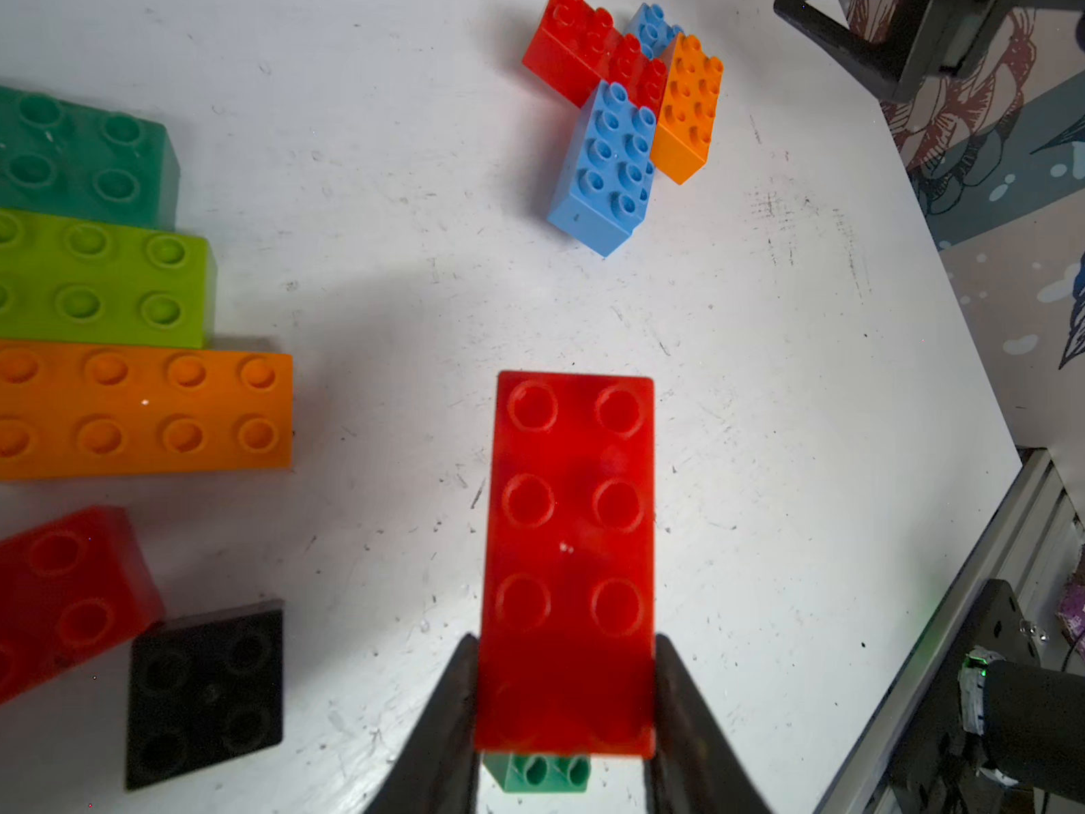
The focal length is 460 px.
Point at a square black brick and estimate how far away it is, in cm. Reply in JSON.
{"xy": [203, 694], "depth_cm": 11.2}
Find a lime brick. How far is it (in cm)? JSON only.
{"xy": [66, 271], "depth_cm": 11.7}
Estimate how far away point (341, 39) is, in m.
0.187
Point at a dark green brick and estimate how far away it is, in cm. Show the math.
Pixel: (37, 144)
Edge pixels: (32, 210), (49, 96)
Size in pixels = sqrt((49 - 32)^2 + (210 - 96)^2) = 115 px
Actual size: about 3.1 cm
Depth = focal length * actual size / size in pixels = 460 * 3.1 / 115 = 12.4 cm
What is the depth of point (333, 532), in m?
0.152
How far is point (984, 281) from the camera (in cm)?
47.1
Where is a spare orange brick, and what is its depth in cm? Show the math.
Pixel: (129, 411)
Edge pixels: (128, 475), (132, 346)
Size in pixels = sqrt((132 - 128)^2 + (475 - 346)^2) = 129 px
Actual size: about 3.1 cm
Depth = focal length * actual size / size in pixels = 460 * 3.1 / 129 = 11.1 cm
